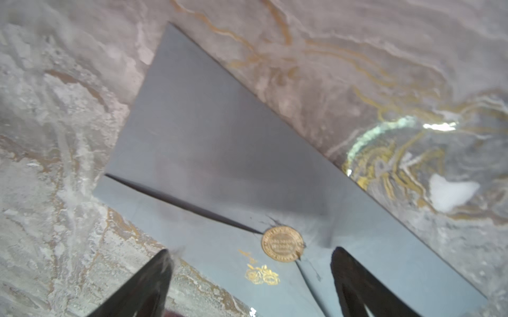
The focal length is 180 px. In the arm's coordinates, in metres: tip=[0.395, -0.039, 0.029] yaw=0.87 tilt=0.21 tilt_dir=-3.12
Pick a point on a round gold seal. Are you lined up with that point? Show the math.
Round gold seal: at (283, 244)
Going straight down, the gripper lands at: (255, 233)
Gap right in the image ≈ 0.017 m
Gap up in the image ≈ -0.006 m
Image right, in the arm's axes = (cos(yaw), sin(yaw)) = (cos(0.87), sin(0.87)) = (0.645, 0.764)
Image up, in the arm's axes = (-sin(yaw), cos(yaw)) = (-0.764, 0.645)
Move = gap right × image right + gap up × image up = 0.017 × (0.645, 0.764) + (-0.006) × (-0.764, 0.645) = (0.016, 0.009) m
Target = tip + move = (0.395, -0.039) + (0.016, 0.009) = (0.411, -0.030) m
Length of the move = √(0.016² + 0.009²) = 0.018 m
Lined up (within 0.02 m)? 0.018 < 0.02, so yes
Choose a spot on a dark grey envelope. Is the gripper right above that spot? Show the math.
Dark grey envelope: at (220, 150)
Going straight down, the gripper lands at: (255, 233)
Gap right in the image ≈ -0.020 m
Gap up in the image ≈ 0.050 m
Image right, in the arm's axes = (cos(yaw), sin(yaw)) = (cos(0.87), sin(0.87)) = (0.645, 0.764)
Image up, in the arm's axes = (-sin(yaw), cos(yaw)) = (-0.764, 0.645)
Move = gap right × image right + gap up × image up = -0.020 × (0.645, 0.764) + 0.050 × (-0.764, 0.645) = (-0.051, 0.017) m
Target = tip + move = (0.395, -0.039) + (-0.051, 0.017) = (0.344, -0.022) m
Length of the move = √((-0.051)² + 0.017²) = 0.054 m
Lined up (within 0.02 m)? 0.054 ≥ 0.02, so no
